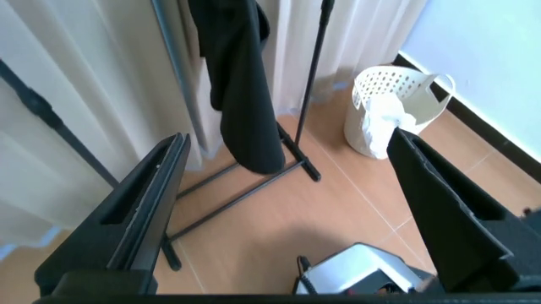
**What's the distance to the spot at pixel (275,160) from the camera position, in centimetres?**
78.7 cm.

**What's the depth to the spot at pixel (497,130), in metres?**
1.540 m.

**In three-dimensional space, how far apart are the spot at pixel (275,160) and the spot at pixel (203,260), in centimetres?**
65.8 cm.

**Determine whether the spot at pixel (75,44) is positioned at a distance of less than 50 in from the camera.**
Yes.

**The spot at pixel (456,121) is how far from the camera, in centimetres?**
167.5 cm.

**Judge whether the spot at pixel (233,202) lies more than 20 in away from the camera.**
Yes.

